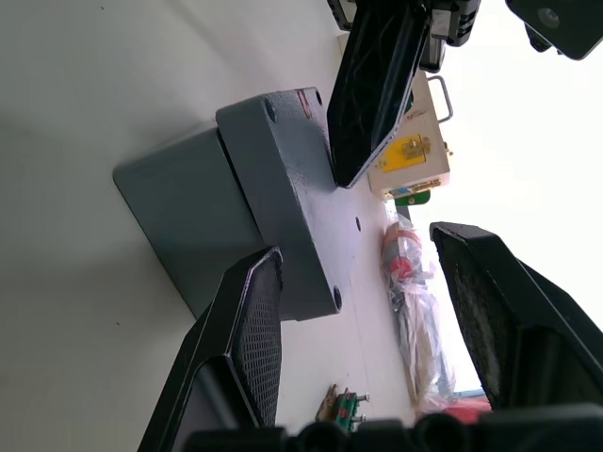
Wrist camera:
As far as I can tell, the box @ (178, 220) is 10.9 cm from the camera.
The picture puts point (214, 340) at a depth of 6.6 cm.
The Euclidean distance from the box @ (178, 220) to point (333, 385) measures 19.1 cm.
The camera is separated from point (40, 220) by 7.9 cm.
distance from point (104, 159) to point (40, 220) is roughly 2.6 cm
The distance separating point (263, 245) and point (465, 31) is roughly 11.2 cm.
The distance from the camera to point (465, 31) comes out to 13.8 cm.
